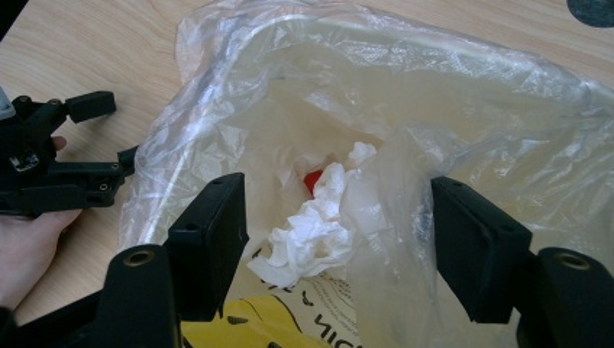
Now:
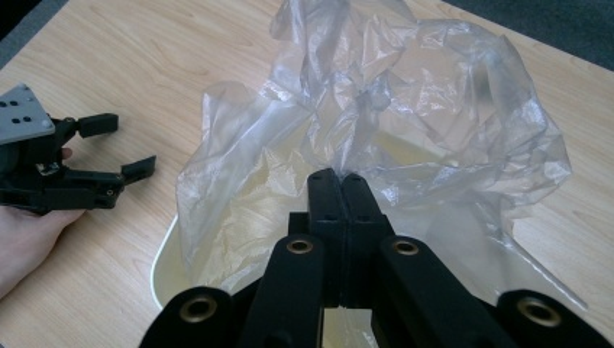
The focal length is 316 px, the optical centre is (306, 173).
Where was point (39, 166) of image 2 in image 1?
[13, 160]
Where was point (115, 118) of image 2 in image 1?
[109, 96]
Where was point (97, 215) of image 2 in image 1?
[102, 212]
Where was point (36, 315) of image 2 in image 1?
hidden
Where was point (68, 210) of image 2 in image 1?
[60, 212]
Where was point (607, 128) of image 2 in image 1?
out of view
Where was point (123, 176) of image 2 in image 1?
[121, 165]
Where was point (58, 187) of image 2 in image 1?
[39, 185]
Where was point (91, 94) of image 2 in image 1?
[86, 72]
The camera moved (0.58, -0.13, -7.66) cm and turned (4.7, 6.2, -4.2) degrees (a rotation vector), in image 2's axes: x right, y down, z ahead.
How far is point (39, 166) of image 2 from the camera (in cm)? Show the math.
Match in image 1: (13, 160)
Lens distortion: small
Without the rotation = (13, 160) rotated by (-4.7, -6.2, 4.2) degrees = (-56, 161)
Shift in x = -56 - 39 = -95 px
Pixels from centre = -56 - 306 = -362 px
Depth = (focal length * move right - pixels from centre * move ahead) / shift = (316 * 0.58 - (-362) * (-7.66)) / (-95) = (183.28 - 2772.92) / (-95) = -2589.64 / (-95) = 27.3 cm
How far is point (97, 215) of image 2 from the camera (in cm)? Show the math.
Match in image 1: (102, 212)
Lens distortion: small
Without the rotation = (102, 212) rotated by (-4.7, -6.2, 4.2) degrees = (43, 225)
Shift in x = 43 - 97 = -54 px
Pixels from centre = 43 - 306 = -263 px
Depth = (focal length * move right - pixels from centre * move ahead) / shift = (316 * 0.58 - (-263) * (-7.66)) / (-54) = (183.28 - 2014.58) / (-54) = -1831.3 / (-54) = 33.9 cm
